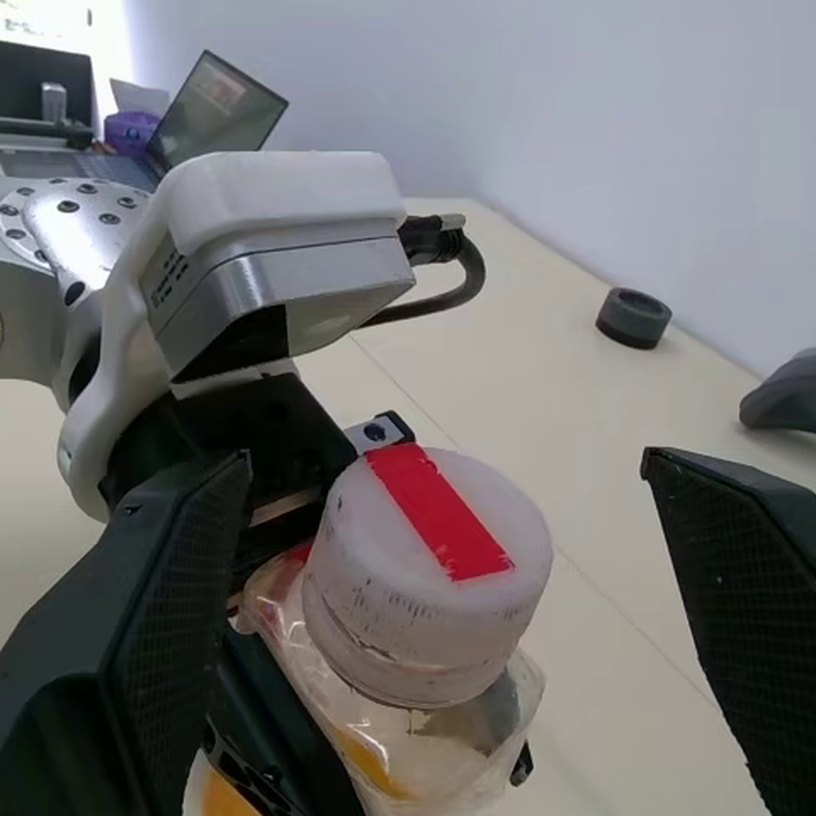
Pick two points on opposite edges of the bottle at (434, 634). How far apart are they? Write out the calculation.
Physical size ≈ 5.9 cm
Edges: (334, 484), (516, 757)
Size in the image = sqrt((516 - 334)^2 + (757 - 484)^2) = 328 px
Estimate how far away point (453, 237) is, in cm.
14.7
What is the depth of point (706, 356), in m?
0.638
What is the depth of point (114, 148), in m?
0.967
